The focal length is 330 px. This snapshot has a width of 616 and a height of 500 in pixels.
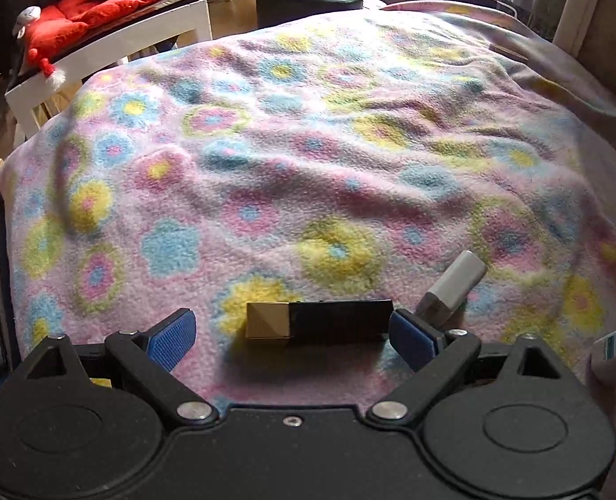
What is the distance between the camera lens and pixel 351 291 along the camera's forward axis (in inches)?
7.80

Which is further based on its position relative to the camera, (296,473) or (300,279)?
(300,279)

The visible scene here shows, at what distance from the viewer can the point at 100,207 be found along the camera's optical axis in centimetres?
22.7

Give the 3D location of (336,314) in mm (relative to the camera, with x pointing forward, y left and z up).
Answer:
(168, -15, -33)

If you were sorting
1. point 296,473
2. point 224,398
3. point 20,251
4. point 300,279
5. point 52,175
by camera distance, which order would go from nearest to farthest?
1. point 296,473
2. point 224,398
3. point 300,279
4. point 20,251
5. point 52,175

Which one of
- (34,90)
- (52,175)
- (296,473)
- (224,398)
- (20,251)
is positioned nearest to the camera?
(296,473)

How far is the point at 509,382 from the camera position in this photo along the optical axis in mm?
64

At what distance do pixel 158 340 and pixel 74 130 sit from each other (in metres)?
0.31

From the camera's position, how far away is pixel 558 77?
1.229ft

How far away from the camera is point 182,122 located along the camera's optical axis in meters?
0.31

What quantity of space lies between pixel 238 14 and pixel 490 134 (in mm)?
1786

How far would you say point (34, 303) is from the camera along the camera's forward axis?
19.8 cm

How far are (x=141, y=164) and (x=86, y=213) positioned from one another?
6.5cm

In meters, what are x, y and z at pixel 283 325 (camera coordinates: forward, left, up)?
(0.165, 0.012, -0.038)

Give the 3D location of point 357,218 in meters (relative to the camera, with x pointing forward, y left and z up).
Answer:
(0.225, -0.034, 0.021)

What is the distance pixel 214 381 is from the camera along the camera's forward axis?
164 mm

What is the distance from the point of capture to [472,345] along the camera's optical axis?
0.290 feet

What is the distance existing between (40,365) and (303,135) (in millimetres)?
254

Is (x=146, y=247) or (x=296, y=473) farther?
(x=146, y=247)

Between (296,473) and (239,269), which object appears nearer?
(296,473)

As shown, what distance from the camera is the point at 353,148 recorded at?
26.2cm

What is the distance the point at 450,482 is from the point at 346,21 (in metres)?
0.61

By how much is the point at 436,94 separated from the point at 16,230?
1.549ft
